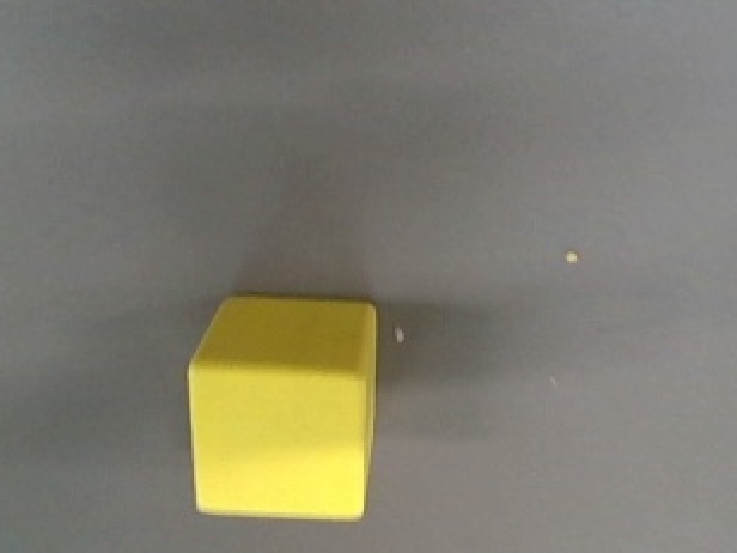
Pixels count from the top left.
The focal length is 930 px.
Figure out whether the spot at pixel (608,503) or the spot at pixel (218,63) is nearer the camera.
Answer:
That would be the spot at pixel (218,63).
Please determine whether the spot at pixel (352,470) is closer to the camera than the spot at pixel (214,515).
Answer:
yes
What's the distance to the spot at pixel (690,345) from the camera position?
Answer:
I'd estimate 11.5 inches.
How far away from the viewer does the spot at pixel (690,355) sit?
Answer:
11.6 inches from the camera.
Range to the spot at pixel (324,269)?
Answer:
11.6 inches.
